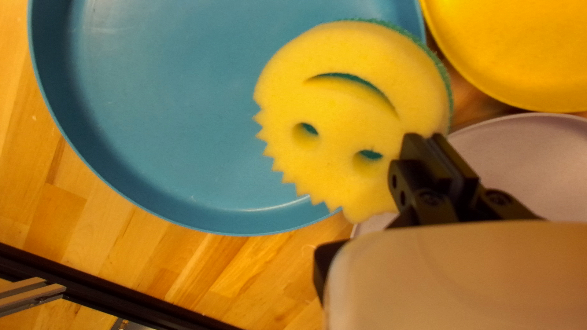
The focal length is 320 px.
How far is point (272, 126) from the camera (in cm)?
17.0
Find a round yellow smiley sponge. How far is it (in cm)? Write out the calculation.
Location: (340, 114)
Edge pixels: (268, 61), (401, 145)
Apparent size = sqrt((401 - 268)^2 + (145 - 61)^2) = 157 px
Real size: about 7.4 cm
Distance = focal length * real size / apparent size = 320 * 7.4 / 157 = 15.1 cm
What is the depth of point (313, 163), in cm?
17.5
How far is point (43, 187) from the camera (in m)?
0.276
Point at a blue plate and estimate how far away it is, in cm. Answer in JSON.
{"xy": [151, 119], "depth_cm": 24.5}
